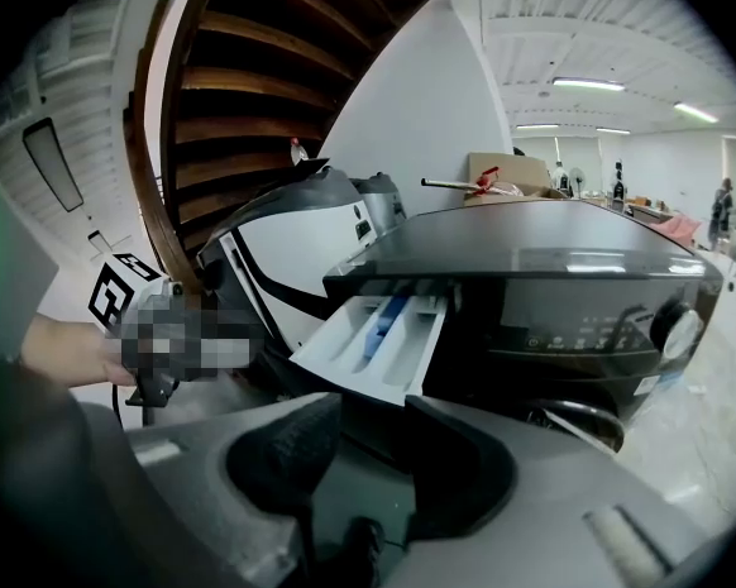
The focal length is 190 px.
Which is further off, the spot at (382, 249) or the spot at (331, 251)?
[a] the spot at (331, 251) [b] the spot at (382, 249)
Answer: a
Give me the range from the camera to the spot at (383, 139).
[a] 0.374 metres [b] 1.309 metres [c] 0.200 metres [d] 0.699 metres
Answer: b
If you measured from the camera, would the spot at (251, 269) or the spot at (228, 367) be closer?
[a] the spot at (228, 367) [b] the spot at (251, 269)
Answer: a
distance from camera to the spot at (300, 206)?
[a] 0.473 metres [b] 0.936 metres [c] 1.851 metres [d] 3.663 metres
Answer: a
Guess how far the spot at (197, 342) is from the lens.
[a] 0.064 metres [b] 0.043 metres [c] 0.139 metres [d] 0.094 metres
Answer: c
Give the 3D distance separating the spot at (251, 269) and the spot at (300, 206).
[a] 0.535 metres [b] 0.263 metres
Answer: b
